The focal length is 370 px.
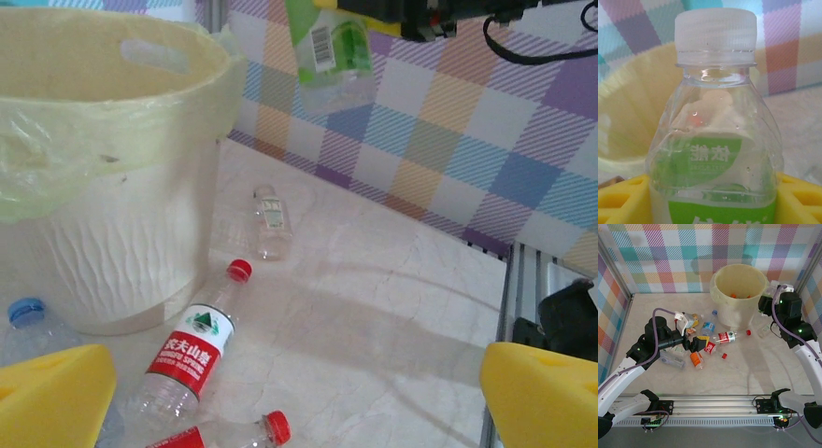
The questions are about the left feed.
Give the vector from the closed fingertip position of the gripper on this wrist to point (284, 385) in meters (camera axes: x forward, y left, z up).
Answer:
(0.332, 0.011, -0.151)

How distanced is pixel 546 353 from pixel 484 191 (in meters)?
0.701

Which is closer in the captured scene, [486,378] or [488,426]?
[486,378]

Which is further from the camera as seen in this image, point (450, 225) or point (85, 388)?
point (450, 225)

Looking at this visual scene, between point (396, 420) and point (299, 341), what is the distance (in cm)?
14.3

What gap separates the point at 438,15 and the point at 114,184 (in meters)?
0.272

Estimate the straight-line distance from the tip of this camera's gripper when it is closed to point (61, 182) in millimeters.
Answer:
250

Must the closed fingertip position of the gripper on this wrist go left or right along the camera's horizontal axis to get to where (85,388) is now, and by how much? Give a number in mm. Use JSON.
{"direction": "left", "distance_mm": 47}

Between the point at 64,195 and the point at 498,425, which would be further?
the point at 64,195

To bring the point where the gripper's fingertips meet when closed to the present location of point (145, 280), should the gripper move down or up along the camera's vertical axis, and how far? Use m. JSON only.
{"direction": "down", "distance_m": 0.024}

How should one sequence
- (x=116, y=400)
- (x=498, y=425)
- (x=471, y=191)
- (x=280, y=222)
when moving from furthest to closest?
1. (x=471, y=191)
2. (x=280, y=222)
3. (x=116, y=400)
4. (x=498, y=425)

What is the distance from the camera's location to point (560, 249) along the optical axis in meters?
0.686

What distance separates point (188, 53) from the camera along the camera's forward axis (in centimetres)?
42.8

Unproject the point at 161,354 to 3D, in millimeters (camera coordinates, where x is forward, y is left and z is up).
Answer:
(369, 134, -132)

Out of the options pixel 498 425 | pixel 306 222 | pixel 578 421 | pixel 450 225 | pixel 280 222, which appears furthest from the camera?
pixel 450 225

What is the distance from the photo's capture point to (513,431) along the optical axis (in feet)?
0.267

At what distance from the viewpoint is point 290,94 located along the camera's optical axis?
80.3 centimetres

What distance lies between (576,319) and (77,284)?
20.48 inches

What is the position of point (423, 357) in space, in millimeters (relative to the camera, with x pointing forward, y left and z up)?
(482, -172, -176)

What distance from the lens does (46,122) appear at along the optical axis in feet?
0.778

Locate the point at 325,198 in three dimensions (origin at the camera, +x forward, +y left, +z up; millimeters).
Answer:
(729, -61, 53)

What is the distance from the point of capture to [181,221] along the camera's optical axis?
37.3cm

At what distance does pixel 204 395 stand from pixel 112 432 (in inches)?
3.71

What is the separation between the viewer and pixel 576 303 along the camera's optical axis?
1.307 feet

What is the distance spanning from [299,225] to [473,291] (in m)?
0.307

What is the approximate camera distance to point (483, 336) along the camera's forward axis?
1.727ft

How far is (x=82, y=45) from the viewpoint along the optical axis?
0.426 metres
